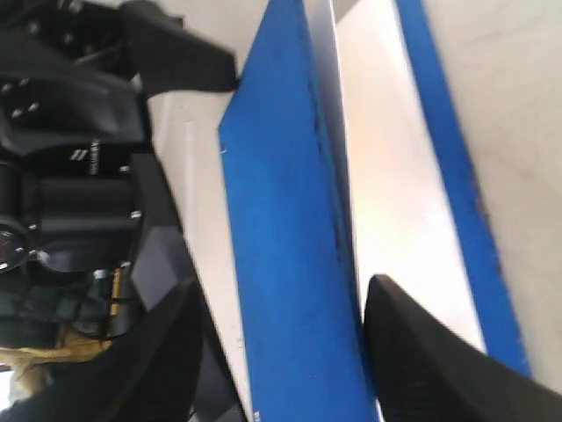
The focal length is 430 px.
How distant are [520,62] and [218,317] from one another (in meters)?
0.28

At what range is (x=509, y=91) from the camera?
136 millimetres

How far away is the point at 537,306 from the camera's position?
0.423 feet

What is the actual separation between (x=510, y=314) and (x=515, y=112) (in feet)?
0.20

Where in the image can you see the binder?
(281, 176)

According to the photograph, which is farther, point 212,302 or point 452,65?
point 212,302

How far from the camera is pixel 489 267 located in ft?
0.47

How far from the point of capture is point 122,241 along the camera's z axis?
0.44 metres

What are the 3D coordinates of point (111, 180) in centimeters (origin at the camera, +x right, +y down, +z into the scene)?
(-17.1, -1.2, 44.3)

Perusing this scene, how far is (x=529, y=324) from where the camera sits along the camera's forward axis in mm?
131

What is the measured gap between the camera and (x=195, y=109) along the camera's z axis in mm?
390

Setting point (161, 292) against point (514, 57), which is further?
point (161, 292)

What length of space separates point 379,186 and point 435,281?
0.05m

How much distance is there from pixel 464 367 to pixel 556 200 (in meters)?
0.07

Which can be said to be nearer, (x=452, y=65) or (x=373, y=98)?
(x=452, y=65)

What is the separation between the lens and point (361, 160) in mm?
196

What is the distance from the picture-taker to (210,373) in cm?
46.8

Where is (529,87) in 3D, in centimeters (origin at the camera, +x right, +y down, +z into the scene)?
(7.5, -3.1, 13.1)
